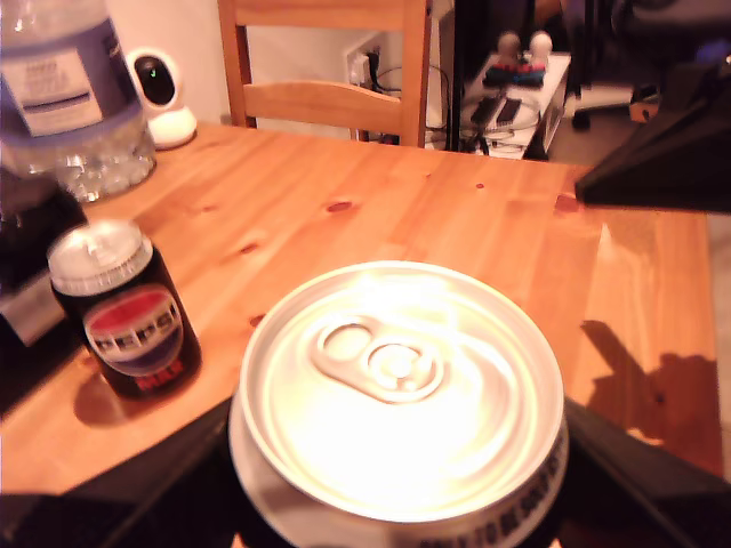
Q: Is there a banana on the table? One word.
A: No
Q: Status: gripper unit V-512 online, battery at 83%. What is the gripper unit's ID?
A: The gripper unit's ID is V-512.
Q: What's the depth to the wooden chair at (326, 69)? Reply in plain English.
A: Close to 123.0 cm.
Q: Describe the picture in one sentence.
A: A gripper holds a drinks can over a wooden table, with a small Pepsi can, a large plastic bottle and a white camera-like device nearby and a wooden chair behind.
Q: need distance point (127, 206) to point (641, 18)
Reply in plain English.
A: It comes to 196.4 cm.
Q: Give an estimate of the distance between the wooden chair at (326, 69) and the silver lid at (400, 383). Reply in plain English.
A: It comes to 126.2 cm.
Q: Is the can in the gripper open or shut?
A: The can in the gripper is shut.
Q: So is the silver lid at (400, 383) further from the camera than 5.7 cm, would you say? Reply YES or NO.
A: YES.
